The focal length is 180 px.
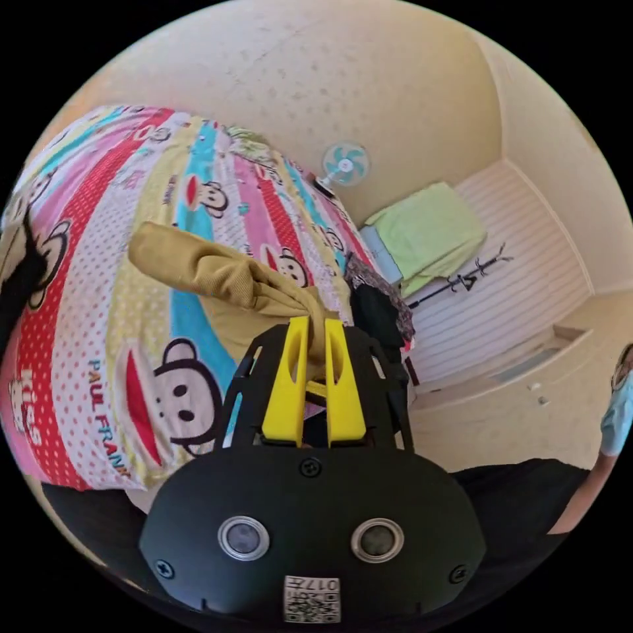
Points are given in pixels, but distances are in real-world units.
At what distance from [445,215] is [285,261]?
7.674 ft

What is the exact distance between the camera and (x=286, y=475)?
4.4cm

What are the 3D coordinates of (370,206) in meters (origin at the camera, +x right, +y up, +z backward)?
(0.647, 1.479, -2.048)

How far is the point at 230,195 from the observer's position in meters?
0.565

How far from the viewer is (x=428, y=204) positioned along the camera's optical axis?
72.90 inches

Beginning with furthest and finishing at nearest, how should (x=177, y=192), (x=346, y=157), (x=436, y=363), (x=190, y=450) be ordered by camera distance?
(x=436, y=363), (x=346, y=157), (x=177, y=192), (x=190, y=450)

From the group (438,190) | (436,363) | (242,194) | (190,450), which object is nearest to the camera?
(190,450)

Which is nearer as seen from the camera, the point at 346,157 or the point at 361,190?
the point at 346,157

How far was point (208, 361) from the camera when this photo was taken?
306mm

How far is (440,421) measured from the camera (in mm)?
1228

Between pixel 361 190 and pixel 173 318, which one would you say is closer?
pixel 173 318

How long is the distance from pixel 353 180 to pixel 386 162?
651mm

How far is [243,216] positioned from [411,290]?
2.219 meters

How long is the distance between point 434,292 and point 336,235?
182.0 cm

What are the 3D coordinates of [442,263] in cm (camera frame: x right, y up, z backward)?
(149.8, 73.0, -191.7)

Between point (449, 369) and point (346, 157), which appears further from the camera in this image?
point (449, 369)

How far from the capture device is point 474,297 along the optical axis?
1945 millimetres

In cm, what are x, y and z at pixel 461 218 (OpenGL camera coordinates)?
(177.3, 130.2, -168.7)

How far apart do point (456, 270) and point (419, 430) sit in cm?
195.5

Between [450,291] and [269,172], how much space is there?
8.020 feet

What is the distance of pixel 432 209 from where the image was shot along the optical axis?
1835mm

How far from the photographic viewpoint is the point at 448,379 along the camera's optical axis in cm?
232.7

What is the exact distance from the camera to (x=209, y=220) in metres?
0.451
